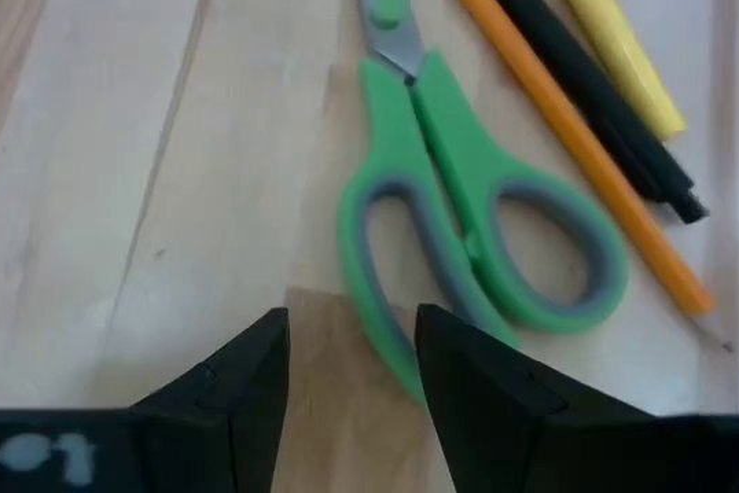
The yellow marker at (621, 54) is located 12.0 cm from the end effector's fingertips.
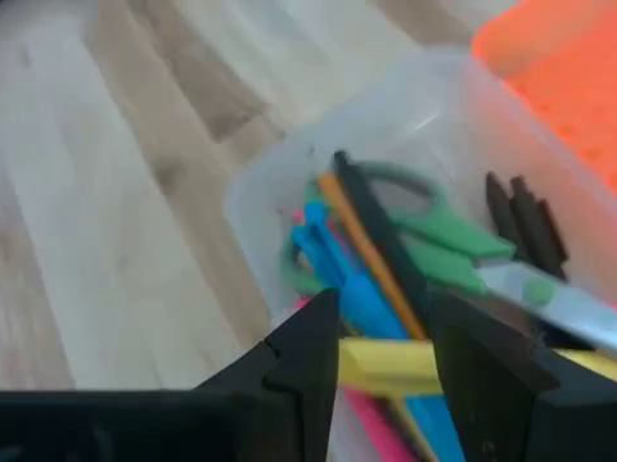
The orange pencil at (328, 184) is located 7.5 cm from the end effector's fingertips.
